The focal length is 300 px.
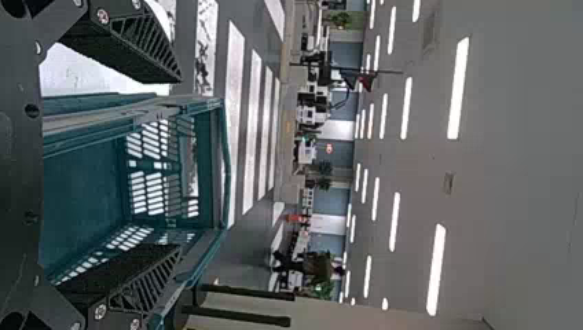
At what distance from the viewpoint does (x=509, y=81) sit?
2777 mm

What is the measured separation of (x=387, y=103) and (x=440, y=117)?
153.69 inches

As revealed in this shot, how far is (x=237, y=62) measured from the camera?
329.7cm

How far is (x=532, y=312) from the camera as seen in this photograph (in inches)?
87.50

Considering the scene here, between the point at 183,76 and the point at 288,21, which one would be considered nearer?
the point at 183,76

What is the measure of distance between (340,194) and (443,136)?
965.5cm

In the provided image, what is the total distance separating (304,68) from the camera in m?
6.449

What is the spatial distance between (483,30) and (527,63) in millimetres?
1044

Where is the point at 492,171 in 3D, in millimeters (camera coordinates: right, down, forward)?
(1974, 74, 2903)

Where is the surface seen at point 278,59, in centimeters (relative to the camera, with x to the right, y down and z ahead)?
(-26.2, -205.1, 587.6)

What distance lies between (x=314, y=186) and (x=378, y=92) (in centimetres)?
573.9

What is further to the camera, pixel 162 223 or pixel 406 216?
pixel 406 216

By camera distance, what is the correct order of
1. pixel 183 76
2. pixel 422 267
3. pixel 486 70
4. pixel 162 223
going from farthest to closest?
pixel 422 267 > pixel 486 70 > pixel 183 76 > pixel 162 223

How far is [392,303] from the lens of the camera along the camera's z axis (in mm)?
5910

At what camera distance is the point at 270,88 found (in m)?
5.282

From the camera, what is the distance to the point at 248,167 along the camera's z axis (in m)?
4.180

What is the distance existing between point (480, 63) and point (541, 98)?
1.180 m

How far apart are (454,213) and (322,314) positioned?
2.072 m

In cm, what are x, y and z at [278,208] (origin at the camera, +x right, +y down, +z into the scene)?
(-33.8, 113.8, 760.3)

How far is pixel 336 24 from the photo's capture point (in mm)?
13171

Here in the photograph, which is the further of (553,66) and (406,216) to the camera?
(406,216)

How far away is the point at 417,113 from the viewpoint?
17.832 ft

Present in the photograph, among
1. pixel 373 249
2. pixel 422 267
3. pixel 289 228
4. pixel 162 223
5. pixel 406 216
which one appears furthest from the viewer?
pixel 289 228
